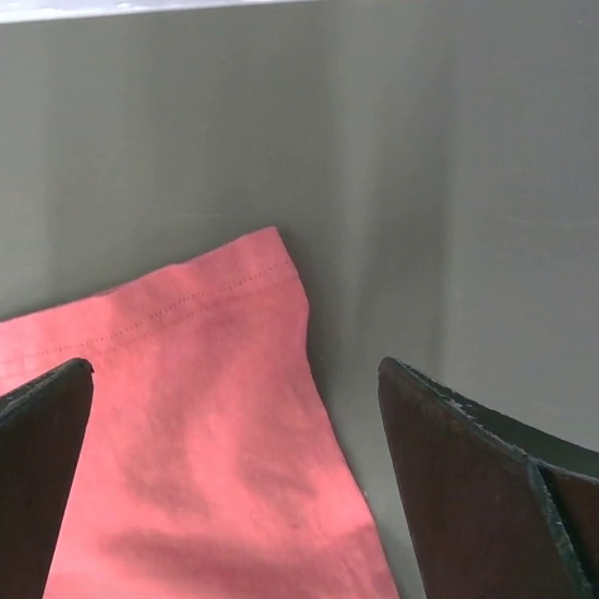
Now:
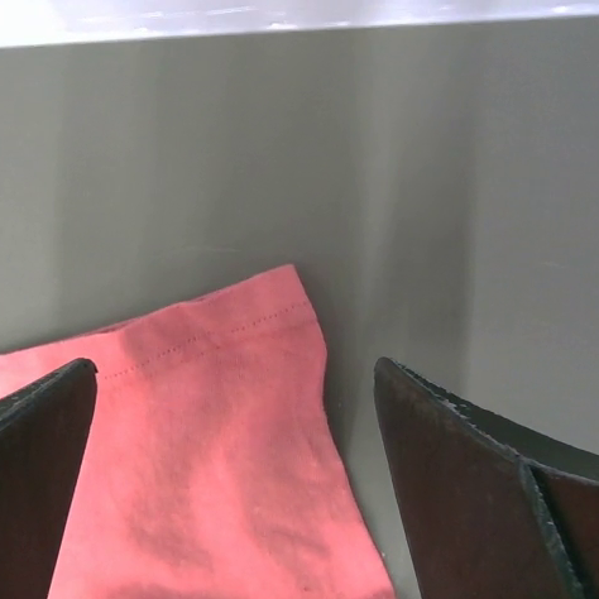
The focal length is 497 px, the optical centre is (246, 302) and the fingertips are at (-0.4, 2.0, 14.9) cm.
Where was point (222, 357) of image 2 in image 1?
[211, 315]
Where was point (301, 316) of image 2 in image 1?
[284, 274]
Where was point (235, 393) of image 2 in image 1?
[224, 349]
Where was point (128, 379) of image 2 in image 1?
[122, 340]
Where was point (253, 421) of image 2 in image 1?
[241, 374]
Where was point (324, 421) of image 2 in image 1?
[308, 372]
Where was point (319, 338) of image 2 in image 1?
[301, 294]
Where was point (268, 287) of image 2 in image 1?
[252, 248]
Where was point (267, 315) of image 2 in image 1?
[252, 274]
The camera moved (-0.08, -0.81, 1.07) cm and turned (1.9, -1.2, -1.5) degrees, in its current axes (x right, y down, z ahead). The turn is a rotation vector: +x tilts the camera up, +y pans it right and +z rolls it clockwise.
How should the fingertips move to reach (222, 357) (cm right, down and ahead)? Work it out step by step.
Match in image 1: (211, 315)
Lens distortion: small
With the camera's turn undone = (211, 315) rotated by (-1.9, 1.2, 1.5) degrees = (221, 331)
Shift in y = 331 - 357 = -26 px
Pixels from centre = 331 - 302 = 29 px
Depth = (focal length * move down - pixels from centre * move ahead) / shift = (497 * (-0.81) - 29 * 1.07) / (-26) = (-402.57 - 31.03) / (-26) = -433.6 / (-26) = 16.7 cm
Right of the camera = (x - centre x) * depth / focal length = (222 - 246) * 16.7 / 497 = -0.8 cm
Down from the camera = (y - centre y) * depth / focal length = (357 - 302) * 16.7 / 497 = 1.8 cm
From the fingertips = (right, down, depth) - fingertips = (-0.8, 1.8, 16.7) - (-0.4, 2.0, 14.9) = (-0.4, -0.2, 1.8) cm
Between the fingers? maybe
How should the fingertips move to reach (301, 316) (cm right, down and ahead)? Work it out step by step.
Match in image 1: (284, 274)
Lens distortion: small
With the camera's turn undone = (284, 274) rotated by (-1.9, 1.2, 1.5) degrees = (295, 292)
Shift in y = 292 - 316 = -24 px
Pixels from centre = 292 - 302 = -10 px
Depth = (focal length * move down - pixels from centre * move ahead) / shift = (497 * (-0.81) - (-10) * 1.07) / (-24) = (-402.57 - (-10.7)) / (-24) = -391.87 / (-24) = 16.3 cm
Right of the camera = (x - centre x) * depth / focal length = (301 - 246) * 16.3 / 497 = 1.8 cm
Down from the camera = (y - centre y) * depth / focal length = (316 - 302) * 16.3 / 497 = 0.5 cm
From the fingertips = (right, down, depth) - fingertips = (1.8, 0.5, 16.3) - (-0.4, 2.0, 14.9) = (2.2, -1.5, 1.4) cm
Between the fingers? no
